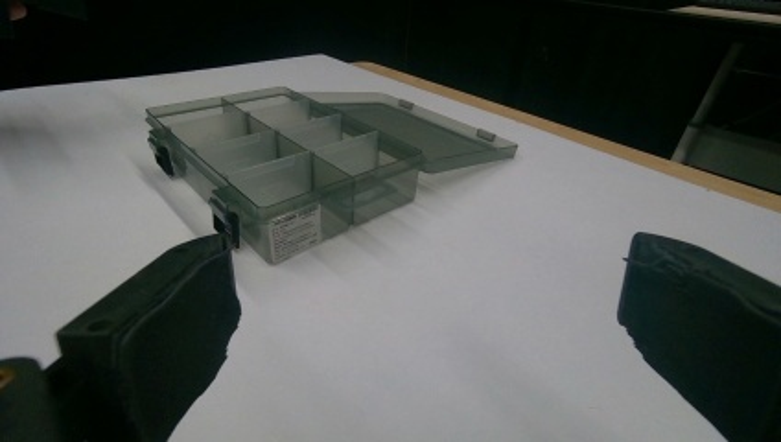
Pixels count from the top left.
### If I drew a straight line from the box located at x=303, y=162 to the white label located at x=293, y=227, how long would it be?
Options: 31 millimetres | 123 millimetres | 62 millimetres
62 millimetres

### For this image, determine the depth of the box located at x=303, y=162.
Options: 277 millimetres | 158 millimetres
277 millimetres

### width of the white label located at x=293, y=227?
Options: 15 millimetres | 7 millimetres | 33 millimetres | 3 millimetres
33 millimetres

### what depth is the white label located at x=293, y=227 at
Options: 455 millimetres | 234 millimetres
234 millimetres

